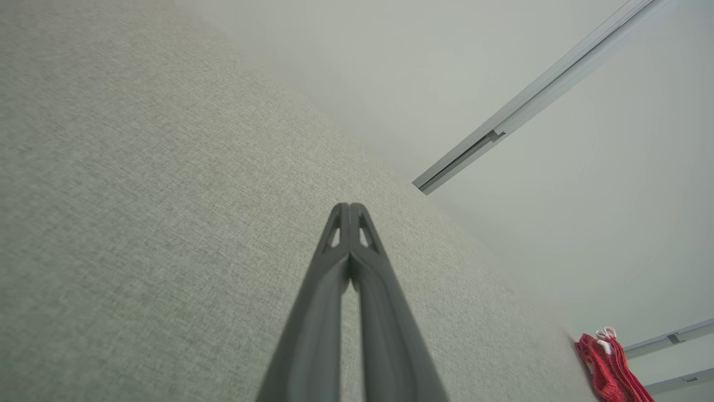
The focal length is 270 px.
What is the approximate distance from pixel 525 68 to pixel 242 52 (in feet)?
1.935

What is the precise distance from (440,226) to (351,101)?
0.437 metres

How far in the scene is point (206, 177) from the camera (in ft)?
0.641

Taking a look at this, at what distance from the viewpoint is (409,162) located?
769 millimetres

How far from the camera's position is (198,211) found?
0.577ft

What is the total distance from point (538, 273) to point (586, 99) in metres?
0.581

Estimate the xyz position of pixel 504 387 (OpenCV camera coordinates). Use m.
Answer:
(0.146, 0.192, 0.261)

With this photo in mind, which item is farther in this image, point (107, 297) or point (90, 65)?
point (90, 65)

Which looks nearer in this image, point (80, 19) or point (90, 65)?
point (90, 65)

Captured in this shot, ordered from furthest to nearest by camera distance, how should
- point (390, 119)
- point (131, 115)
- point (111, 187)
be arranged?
point (390, 119), point (131, 115), point (111, 187)

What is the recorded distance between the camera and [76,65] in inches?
7.31

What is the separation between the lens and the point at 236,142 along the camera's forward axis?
23.8 cm

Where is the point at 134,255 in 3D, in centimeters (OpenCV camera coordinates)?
(-11.5, 3.3, 13.9)

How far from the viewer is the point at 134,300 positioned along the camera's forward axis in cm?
12.9

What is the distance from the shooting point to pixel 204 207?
0.180 m

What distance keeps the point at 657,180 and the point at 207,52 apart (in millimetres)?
1041

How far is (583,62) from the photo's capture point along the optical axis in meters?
0.580

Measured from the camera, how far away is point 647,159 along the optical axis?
2.163 ft

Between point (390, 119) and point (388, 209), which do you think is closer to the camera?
point (388, 209)

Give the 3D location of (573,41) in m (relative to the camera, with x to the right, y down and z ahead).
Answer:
(0.462, -0.320, 0.562)

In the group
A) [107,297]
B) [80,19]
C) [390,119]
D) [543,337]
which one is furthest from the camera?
[390,119]

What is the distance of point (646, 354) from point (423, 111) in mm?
1377

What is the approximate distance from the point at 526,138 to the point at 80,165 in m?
0.803
